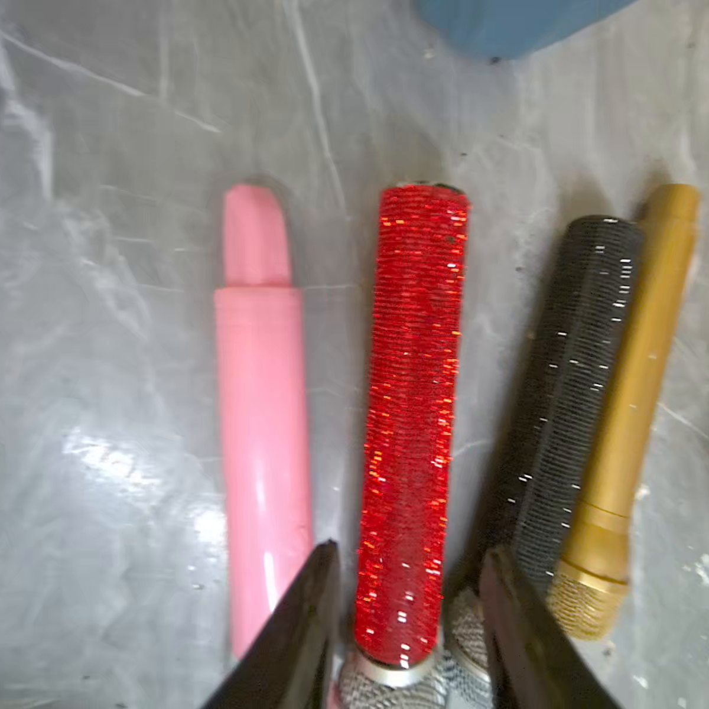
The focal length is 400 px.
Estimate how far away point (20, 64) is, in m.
0.134
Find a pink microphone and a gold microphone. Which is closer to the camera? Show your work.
Pink microphone: at (257, 301), depth ≈ 14.4 cm
Gold microphone: at (592, 572), depth ≈ 19.8 cm
Comparison: 14.4 < 19.8
Closer to the camera: pink microphone
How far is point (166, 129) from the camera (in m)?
0.151
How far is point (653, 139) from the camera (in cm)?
23.8
